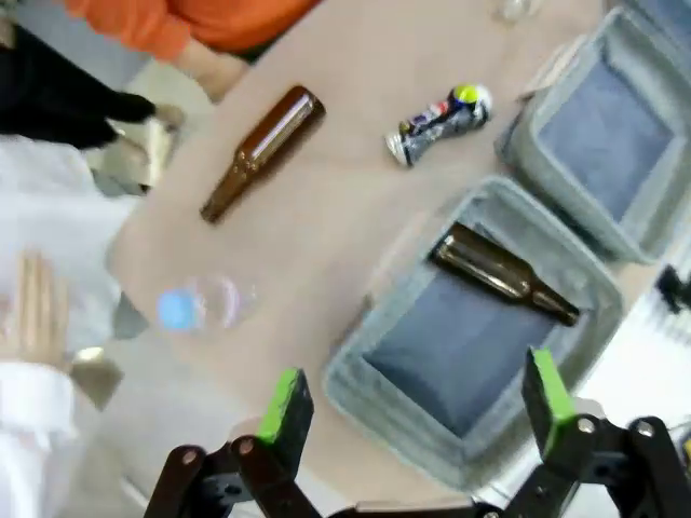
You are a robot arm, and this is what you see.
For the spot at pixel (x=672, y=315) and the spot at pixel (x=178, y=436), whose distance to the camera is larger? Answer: the spot at pixel (x=178, y=436)
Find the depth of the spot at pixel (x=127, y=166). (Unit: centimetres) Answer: 142.2 centimetres
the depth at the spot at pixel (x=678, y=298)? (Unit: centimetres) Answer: 47.8 centimetres
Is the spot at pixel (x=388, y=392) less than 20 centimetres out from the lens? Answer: no
